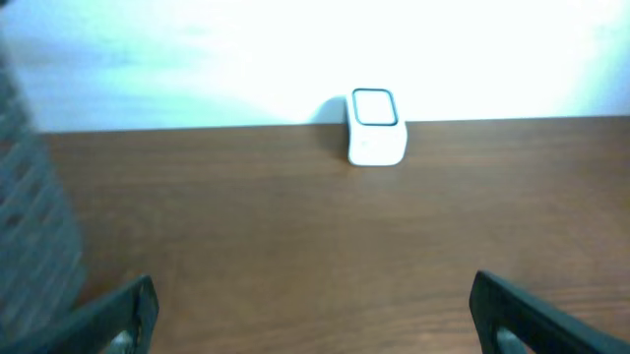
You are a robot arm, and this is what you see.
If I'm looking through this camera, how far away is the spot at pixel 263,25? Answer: roughly 499 mm
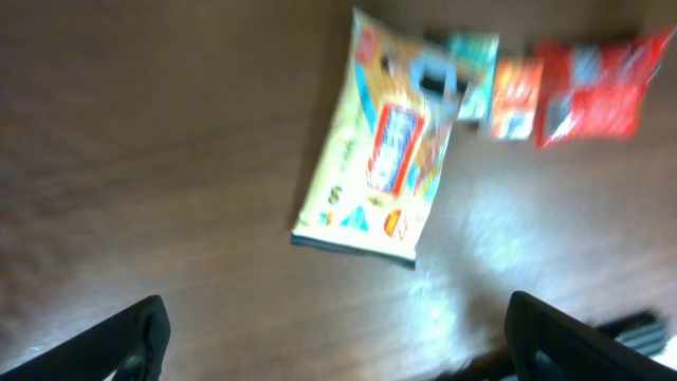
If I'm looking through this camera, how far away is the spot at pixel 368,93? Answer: roughly 307 mm
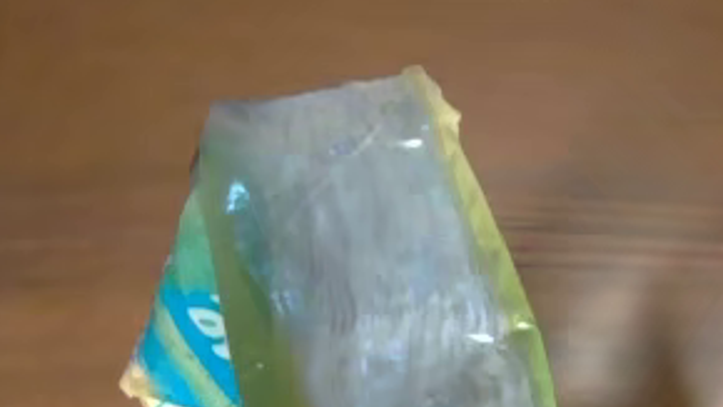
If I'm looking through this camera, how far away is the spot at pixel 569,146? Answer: roughly 428 mm
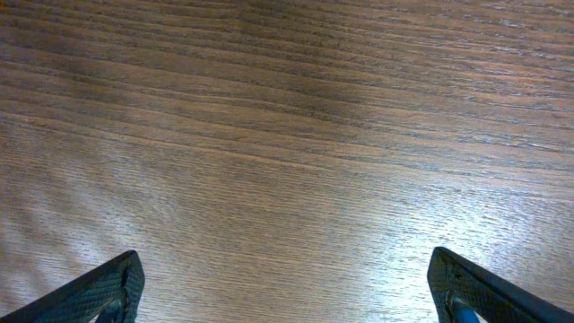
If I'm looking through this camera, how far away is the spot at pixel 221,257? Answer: roughly 153 mm
